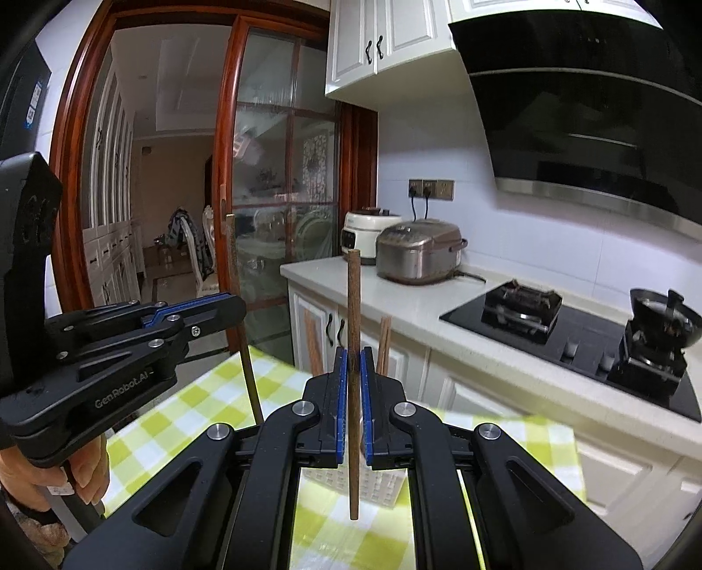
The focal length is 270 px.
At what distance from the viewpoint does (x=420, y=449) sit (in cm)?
6.4

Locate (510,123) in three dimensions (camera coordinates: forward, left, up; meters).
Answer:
(0.638, -0.502, 0.533)

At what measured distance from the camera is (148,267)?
4.074 m

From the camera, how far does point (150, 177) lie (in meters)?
3.688

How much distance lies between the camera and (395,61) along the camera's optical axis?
28.66 inches

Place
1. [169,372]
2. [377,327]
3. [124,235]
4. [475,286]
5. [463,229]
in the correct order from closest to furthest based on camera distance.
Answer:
1. [169,372]
2. [377,327]
3. [475,286]
4. [463,229]
5. [124,235]

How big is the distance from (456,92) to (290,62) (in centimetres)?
84.5

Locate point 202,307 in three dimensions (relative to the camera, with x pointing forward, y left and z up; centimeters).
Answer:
(13.0, 8.2, -0.9)

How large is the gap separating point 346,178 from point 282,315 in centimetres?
84.0

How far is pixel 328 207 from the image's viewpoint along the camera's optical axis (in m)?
1.479

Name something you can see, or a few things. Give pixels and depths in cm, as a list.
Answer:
- basket (382,491): 27.1 cm

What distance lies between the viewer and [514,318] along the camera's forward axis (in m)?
0.638

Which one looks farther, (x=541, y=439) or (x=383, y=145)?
(x=383, y=145)

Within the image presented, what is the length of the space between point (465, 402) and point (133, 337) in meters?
0.672

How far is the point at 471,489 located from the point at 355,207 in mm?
1547

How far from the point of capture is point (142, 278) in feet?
11.986

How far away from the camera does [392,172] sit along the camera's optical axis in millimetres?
1339

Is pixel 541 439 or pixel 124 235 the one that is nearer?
pixel 541 439
